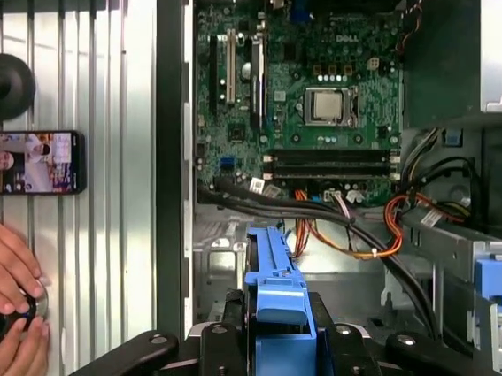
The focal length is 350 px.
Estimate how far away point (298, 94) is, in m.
0.42
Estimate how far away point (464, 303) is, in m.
0.29
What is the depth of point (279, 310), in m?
0.12
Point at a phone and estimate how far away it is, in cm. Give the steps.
Pixel: (14, 163)
Opposite edges: (27, 132), (28, 194)
Size in pixels = √((28 − 27)² + (194 − 132)²) = 62 px
True size ≈ 7.6 cm
Depth = focal length × true size ÷ size in pixels = 350 × 7.6 ÷ 62 = 42.9 cm
